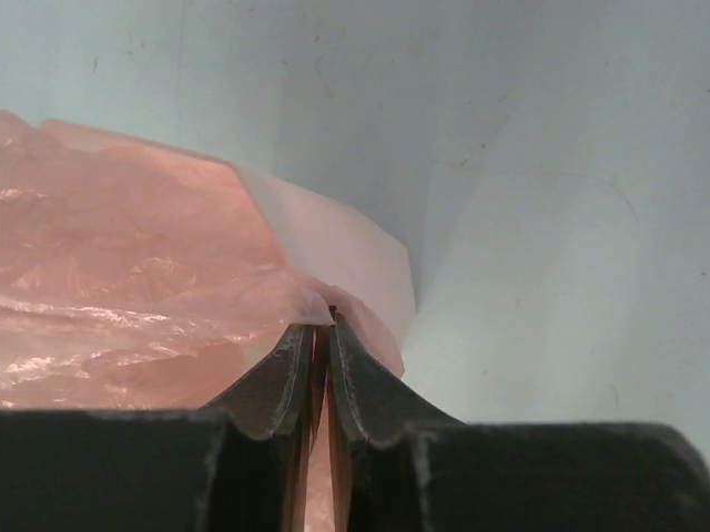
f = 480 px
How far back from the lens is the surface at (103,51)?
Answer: Around 50.6 cm.
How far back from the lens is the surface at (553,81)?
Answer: Around 38.7 cm.
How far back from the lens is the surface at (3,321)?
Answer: Around 17.5 cm.
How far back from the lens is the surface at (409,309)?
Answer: Around 43.5 cm.
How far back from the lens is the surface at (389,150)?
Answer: Around 42.9 cm.
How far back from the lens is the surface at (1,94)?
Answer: Around 55.6 cm.
